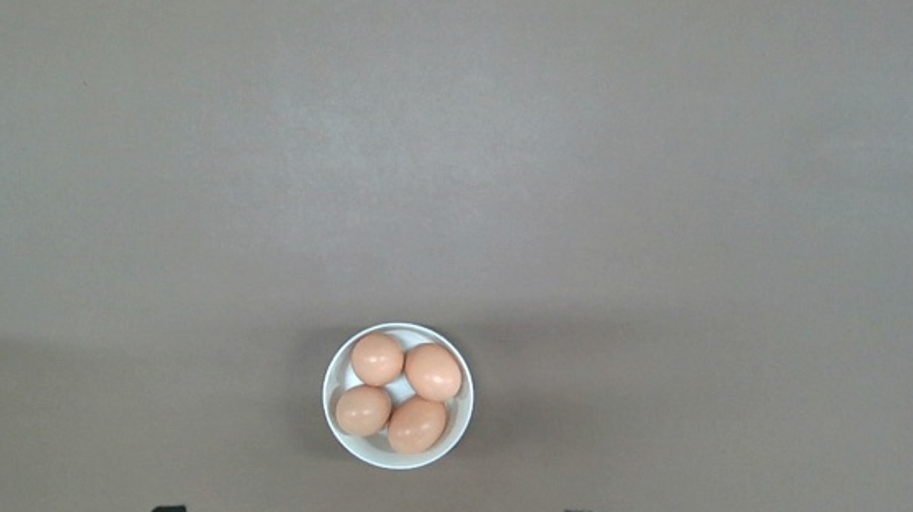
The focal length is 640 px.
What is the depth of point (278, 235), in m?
0.536
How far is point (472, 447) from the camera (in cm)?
55.6
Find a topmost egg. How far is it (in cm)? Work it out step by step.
Location: (376, 356)
Endpoints: (350, 359), (403, 359)
Size in pixels = 403 - 350 = 53 px
Actual size ≈ 4.1 cm
Distance from the camera = focal length * actual size / size in pixels = 640 * 4.1 / 53 = 49.5 cm
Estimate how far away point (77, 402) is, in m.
0.553
